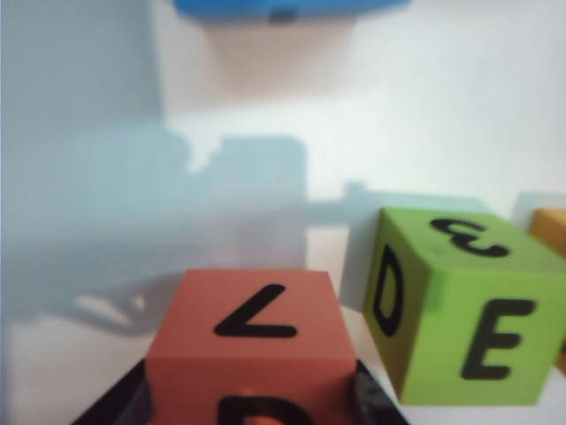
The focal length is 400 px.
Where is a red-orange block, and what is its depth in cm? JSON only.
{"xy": [252, 347], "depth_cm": 9.2}
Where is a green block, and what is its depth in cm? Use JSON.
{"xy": [464, 307], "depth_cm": 12.0}
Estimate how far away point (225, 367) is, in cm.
8.8
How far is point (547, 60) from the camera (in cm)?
14.3
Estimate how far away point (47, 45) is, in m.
0.127
